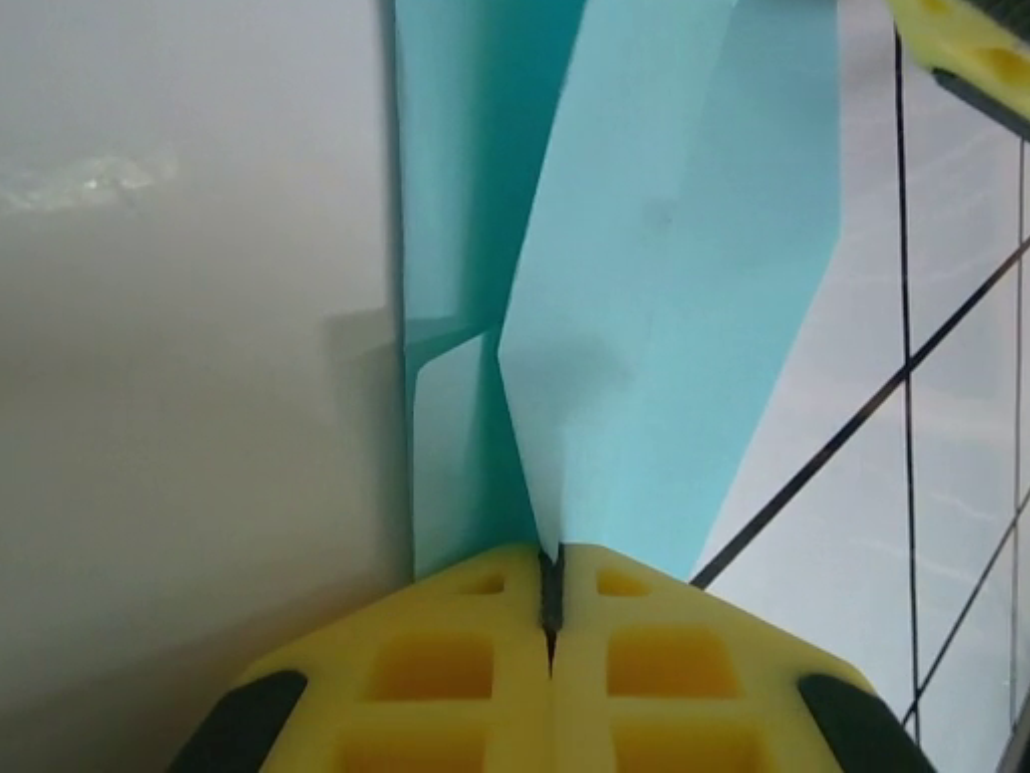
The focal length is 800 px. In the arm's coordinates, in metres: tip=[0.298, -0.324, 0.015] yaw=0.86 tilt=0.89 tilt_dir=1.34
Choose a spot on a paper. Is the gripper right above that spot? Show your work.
Paper: at (671, 71)
Where the gripper would land: (517, 570)
Offset right in the image ≈ 0.018 m
Offset up in the image ≈ 0.062 m
Image right, in the arm's axes = (cos(yaw), sin(yaw)) = (cos(0.86), sin(0.86)) = (0.652, 0.758)
Image up, in the arm's axes = (-sin(yaw), cos(yaw)) = (-0.758, 0.652)
Move = offset right × image right + offset up × image up = 0.018 × (0.652, 0.758) + 0.062 × (-0.758, 0.652) = (-0.035, 0.054) m
Target = tip + move = (0.298, -0.324) + (-0.035, 0.054) = (0.263, -0.270) m
Distance to move = √((-0.035)² + 0.054²) = 0.064 m
Lined up (within 0.02 m)? 0.064 ≥ 0.02, so no
